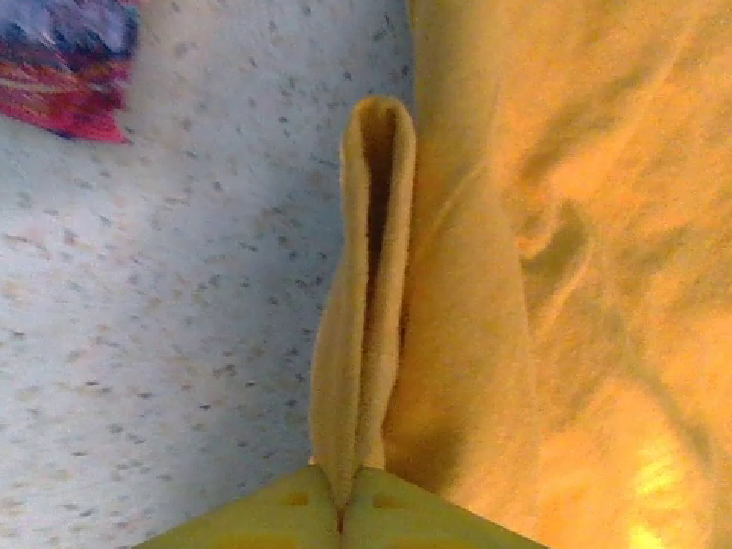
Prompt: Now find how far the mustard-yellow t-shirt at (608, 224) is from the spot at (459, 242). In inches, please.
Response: about 2.4 inches

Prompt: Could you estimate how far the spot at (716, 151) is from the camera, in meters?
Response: about 0.193 meters

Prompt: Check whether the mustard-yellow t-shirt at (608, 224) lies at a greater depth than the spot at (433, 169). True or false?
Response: true

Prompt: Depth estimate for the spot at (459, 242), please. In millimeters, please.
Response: about 149 millimeters

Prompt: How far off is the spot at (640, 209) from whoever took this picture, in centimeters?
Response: about 18.7 centimeters

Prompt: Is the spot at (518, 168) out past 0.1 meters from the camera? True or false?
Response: true

